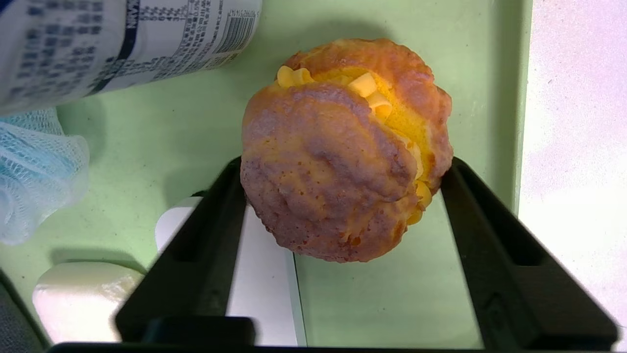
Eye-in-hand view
Prompt: Is the golden-brown bread roll small enough across to fit a 10 centimetres opening?
Response: yes

Prompt: I'd like the distance from the camera to the golden-brown bread roll. Use centimetres. Round it. Say it as you would aloud.
Response: nine centimetres

